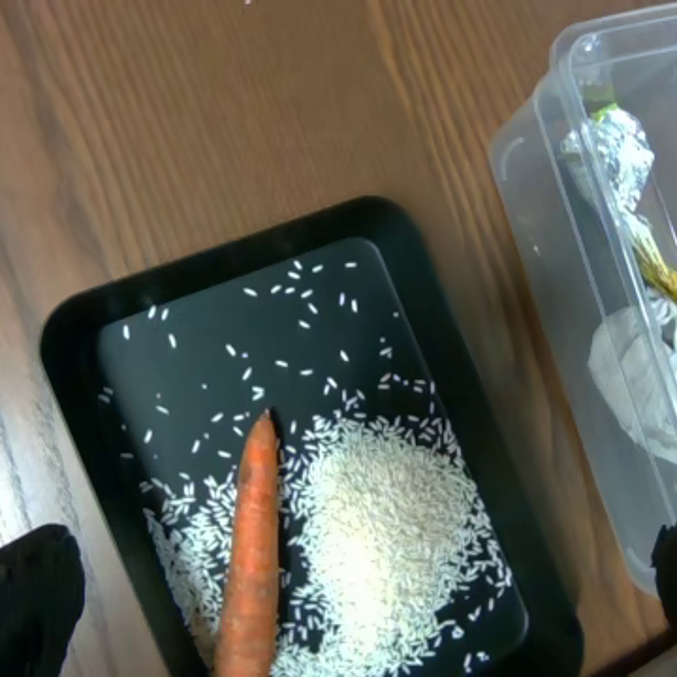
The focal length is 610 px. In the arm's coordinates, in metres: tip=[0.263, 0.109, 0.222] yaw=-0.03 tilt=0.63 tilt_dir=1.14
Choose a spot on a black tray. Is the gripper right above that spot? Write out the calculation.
Black tray: pixel (358, 237)
Where the gripper would land: (241, 456)
Gap right in the image ≈ 0.060 m
Gap up in the image ≈ 0.118 m
Image right, in the arm's axes = (cos(yaw), sin(yaw)) = (cos(-0.03), sin(-0.03)) = (1.000, -0.030)
Image up, in the arm's axes = (-sin(yaw), cos(yaw)) = (0.030, 1.000)
Move = gap right × image right + gap up × image up = 0.060 × (1.000, -0.030) + 0.118 × (0.030, 1.000) = (0.064, 0.116) m
Target = tip + move = (0.263, 0.109) + (0.064, 0.116) = (0.327, 0.225) m
Distance to move = √(0.064² + 0.116²) = 0.132 m
Lined up (within 0.02 m)? 0.132 ≥ 0.02, so no
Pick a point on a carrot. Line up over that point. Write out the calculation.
Carrot: pixel (245, 647)
Where the gripper would land: (241, 456)
Gap right in the image ≈ 0.004 m
Gap up in the image ≈ -0.087 m
Image right, in the arm's axes = (cos(yaw), sin(yaw)) = (cos(-0.03), sin(-0.03)) = (1.000, -0.030)
Image up, in the arm's axes = (-sin(yaw), cos(yaw)) = (0.030, 1.000)
Move = gap right × image right + gap up × image up = 0.004 × (1.000, -0.030) + (-0.087) × (0.030, 1.000) = (0.001, -0.087) m
Target = tip + move = (0.263, 0.109) + (0.001, -0.087) = (0.264, 0.022) m
Distance to move = √(0.001² + (-0.087)²) = 0.087 m
Lined up before moving (within 0.02 m)? 0.087 ≥ 0.02, so no
